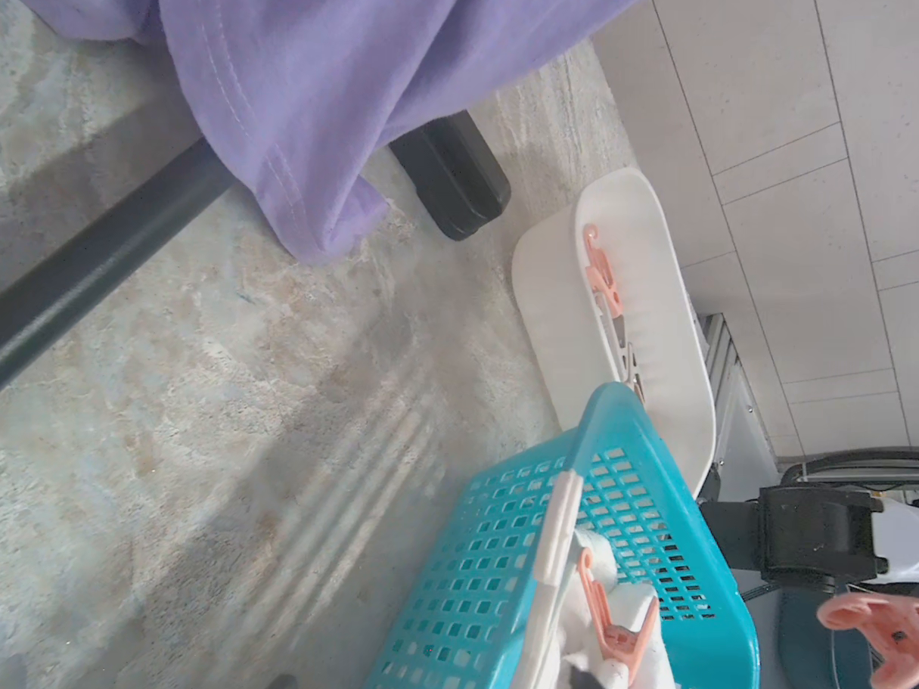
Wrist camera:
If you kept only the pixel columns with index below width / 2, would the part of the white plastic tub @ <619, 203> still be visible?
No.
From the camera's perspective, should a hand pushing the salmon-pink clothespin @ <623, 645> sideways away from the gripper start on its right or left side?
Left.
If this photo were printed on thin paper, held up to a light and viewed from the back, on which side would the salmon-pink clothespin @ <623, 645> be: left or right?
Left.
